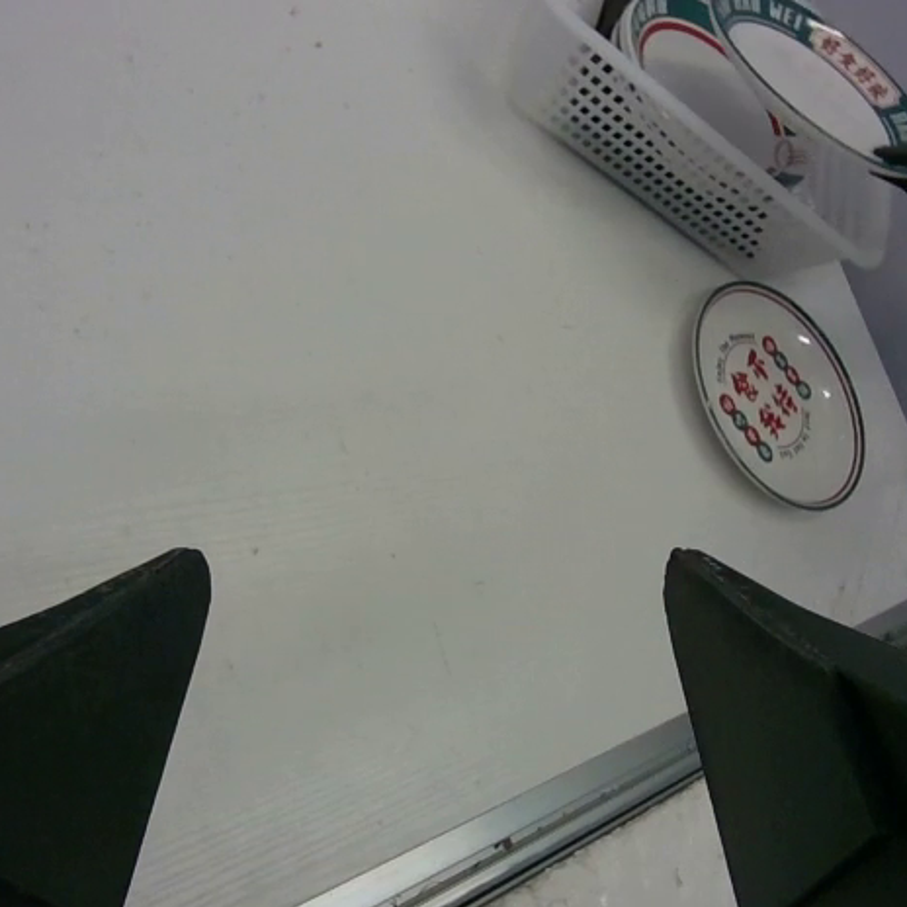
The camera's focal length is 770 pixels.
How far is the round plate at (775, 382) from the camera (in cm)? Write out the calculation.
Real size ≈ 19.6 cm
Edges: (723, 286), (833, 505)
Size in pixels = √((833 − 723)² + (505 − 286)²) = 245 px
Distance = focal length × real size / size in pixels = 770 × 19.6 / 245 = 61.6 cm
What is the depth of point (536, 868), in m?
0.40
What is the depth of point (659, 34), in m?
0.61
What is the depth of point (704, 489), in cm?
55.6
